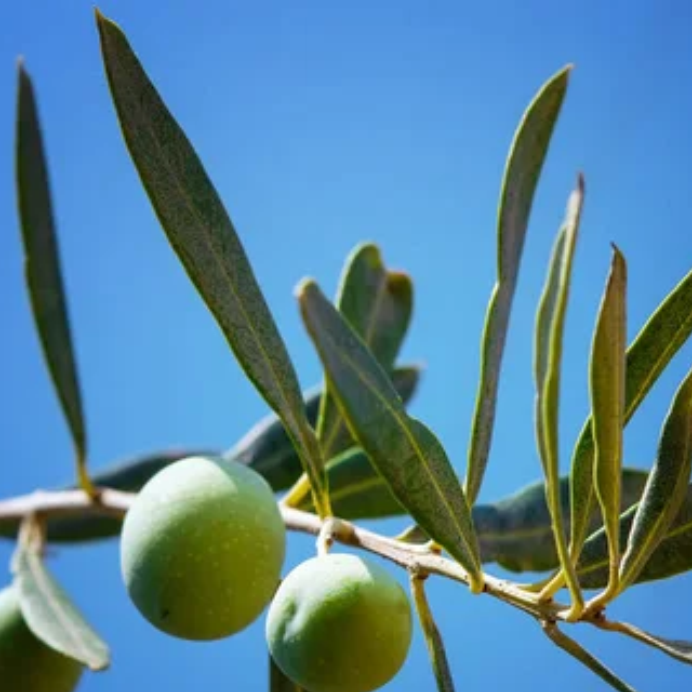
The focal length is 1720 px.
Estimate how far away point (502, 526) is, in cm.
21.5
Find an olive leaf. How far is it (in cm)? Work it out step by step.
Pixel: (208, 245)
Edge pixels: (96, 16), (325, 513)
Apparent size = sqrt((325 - 96)^2 + (513 - 16)^2) = 547 px
True size ≈ 5.8 cm
Depth = focal length * true size / apparent size = 1720 * 5.8 / 547 = 18.2 cm
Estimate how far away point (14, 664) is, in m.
0.23
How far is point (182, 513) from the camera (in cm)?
18.4
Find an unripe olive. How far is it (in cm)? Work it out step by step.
Pixel: (202, 548)
Edge pixels: (184, 639), (219, 457)
Apparent size = sqrt((219 - 184)^2 + (639 - 457)^2) = 185 px
True size ≈ 2.0 cm
Depth = focal length * true size / apparent size = 1720 * 2.0 / 185 = 18.6 cm
